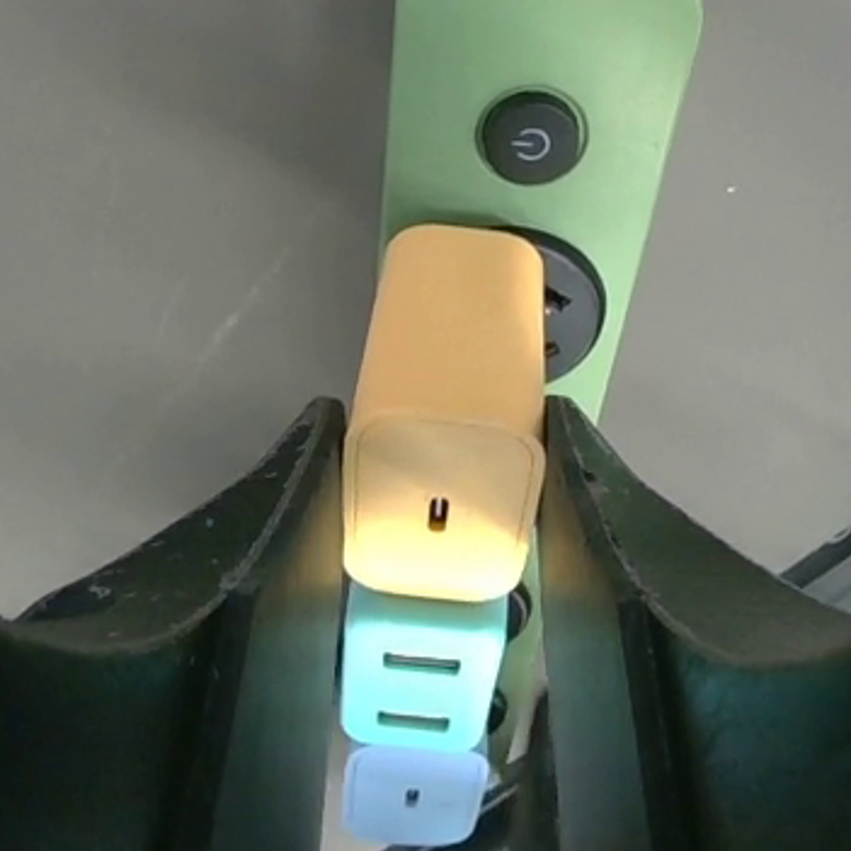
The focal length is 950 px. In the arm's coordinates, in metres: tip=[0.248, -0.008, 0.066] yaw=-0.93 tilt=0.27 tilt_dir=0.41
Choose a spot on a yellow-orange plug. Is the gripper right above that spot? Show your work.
Yellow-orange plug: pixel (447, 454)
Where the gripper would land: (446, 415)
Gap right in the picture ≈ -0.001 m
Gap up in the picture ≈ 0.006 m (measured parallel to the ground, though from here the point appears below the landing spot)
Picture right, in the arm's axes = (cos(yaw), sin(yaw)) = (cos(-0.93), sin(-0.93)) = (0.598, -0.802)
Picture up, in the arm's axes = (-sin(yaw), cos(yaw)) = (0.802, 0.598)
Move = gap right · picture right + gap up · picture up = -0.001 · (0.598, -0.802) + 0.006 · (0.802, 0.598) = (0.004, 0.004) m
New position = tip + move = (0.248, -0.008) + (0.004, 0.004) = (0.252, -0.004) m
Length of the move = √(0.004² + 0.004²) = 0.006 m
Lined up (within 0.02 m)? 0.006 < 0.02, so yes
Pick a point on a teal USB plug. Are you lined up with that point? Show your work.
Teal USB plug: pixel (418, 655)
Where the gripper would land: (446, 415)
Gap right in the picture ≈ -0.006 m
Gap up in the picture ≈ -0.044 m
Picture right, in the arm's axes = (cos(yaw), sin(yaw)) = (cos(-0.93), sin(-0.93)) = (0.598, -0.802)
Picture up, in the arm's axes = (-sin(yaw), cos(yaw)) = (0.802, 0.598)
Move = gap right · picture right + gap up · picture up = -0.006 · (0.598, -0.802) + (-0.044) · (0.802, 0.598) = (-0.039, -0.021) m
New position = tip + move = (0.248, -0.008) + (-0.039, -0.021) = (0.209, -0.029) m
Length of the move = √((-0.039)² + (-0.021)²) = 0.044 m
Lined up (within 0.02 m)? 0.044 ≥ 0.02, so no
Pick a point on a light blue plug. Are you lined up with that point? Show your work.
Light blue plug: pixel (403, 794)
Where the gripper would land: (446, 415)
Gap right in the picture ≈ -0.009 m
Gap up in the picture ≈ -0.088 m
Picture right, in the arm's axes = (cos(yaw), sin(yaw)) = (cos(-0.93), sin(-0.93)) = (0.598, -0.802)
Picture up, in the arm's axes = (-sin(yaw), cos(yaw)) = (0.802, 0.598)
Move = gap right · picture right + gap up · picture up = -0.009 · (0.598, -0.802) + (-0.088) · (0.802, 0.598) = (-0.076, -0.045) m
New position = tip + move = (0.248, -0.008) + (-0.076, -0.045) = (0.172, -0.053) m
Length of the move = √((-0.076)² + (-0.045)²) = 0.088 m
Lined up (within 0.02 m)? 0.088 ≥ 0.02, so no
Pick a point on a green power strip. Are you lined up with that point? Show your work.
Green power strip: pixel (515, 6)
Where the gripper would land: (446, 415)
Gap right in the picture ≈ 0.011 m
Gap up in the picture ≈ 0.054 m
Picture right, in the arm's axes = (cos(yaw), sin(yaw)) = (cos(-0.93), sin(-0.93)) = (0.598, -0.802)
Picture up, in the arm's axes = (-sin(yaw), cos(yaw)) = (0.802, 0.598)
Move = gap right · picture right + gap up · picture up = 0.011 · (0.598, -0.802) + 0.054 · (0.802, 0.598) = (0.050, 0.023) m
New position = tip + move = (0.248, -0.008) + (0.050, 0.023) = (0.298, 0.015) m
Length of the move = √(0.050² + 0.023²) = 0.055 m
Lined up (within 0.02 m)? 0.055 ≥ 0.02, so no
